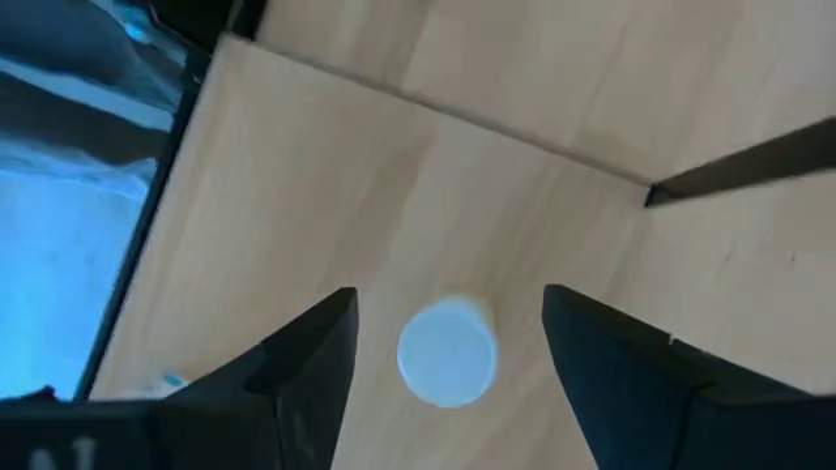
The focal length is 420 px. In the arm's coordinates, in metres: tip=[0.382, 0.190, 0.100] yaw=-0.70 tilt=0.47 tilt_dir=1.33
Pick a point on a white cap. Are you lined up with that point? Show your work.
White cap: pixel (448, 340)
Where the gripper would land: (456, 303)
Gap right in the picture ~ -0.002 m
Gap up in the picture ~ -0.010 m
Picture right, in the arm's axes = (cos(yaw), sin(yaw)) = (cos(-0.70), sin(-0.70)) = (0.765, -0.644)
Picture up, in the arm's axes = (-sin(yaw), cos(yaw)) = (0.644, 0.765)
Move = gap right * picture right + gap up * picture up = -0.002 * (0.765, -0.644) + (-0.010) * (0.644, 0.765) = (-0.008, -0.006) m
Goal = tip + move = (0.382, 0.190) + (-0.008, -0.006) = (0.374, 0.184) m
Length of the move = sqrt((-0.008)**2 + (-0.006)**2) = 0.010 m
Lined up (within 0.02 m)? 0.010 < 0.02, so yes
